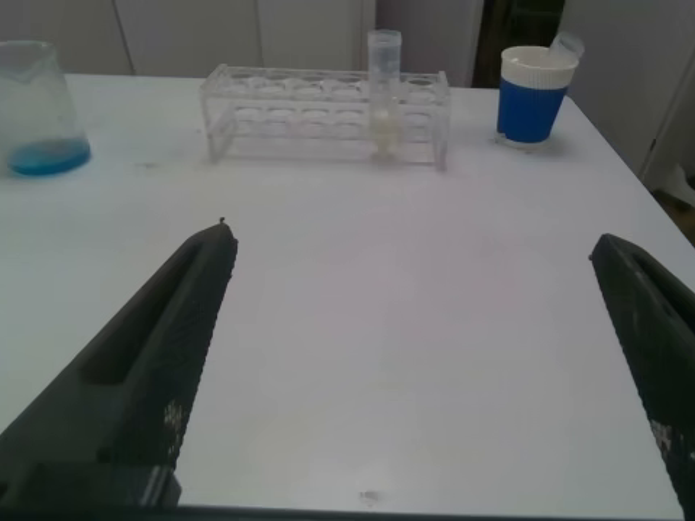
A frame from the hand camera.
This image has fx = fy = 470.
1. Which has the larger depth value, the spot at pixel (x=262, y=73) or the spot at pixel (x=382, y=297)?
the spot at pixel (x=262, y=73)
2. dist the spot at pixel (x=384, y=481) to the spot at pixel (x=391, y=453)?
1.5 centimeters
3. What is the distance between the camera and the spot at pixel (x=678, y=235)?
38.8 centimeters
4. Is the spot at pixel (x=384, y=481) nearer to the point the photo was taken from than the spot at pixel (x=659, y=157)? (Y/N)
Y
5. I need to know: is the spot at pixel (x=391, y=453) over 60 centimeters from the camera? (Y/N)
N
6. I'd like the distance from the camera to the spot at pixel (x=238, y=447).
25.3 centimeters
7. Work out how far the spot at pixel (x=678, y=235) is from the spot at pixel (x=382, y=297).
27.0 centimeters
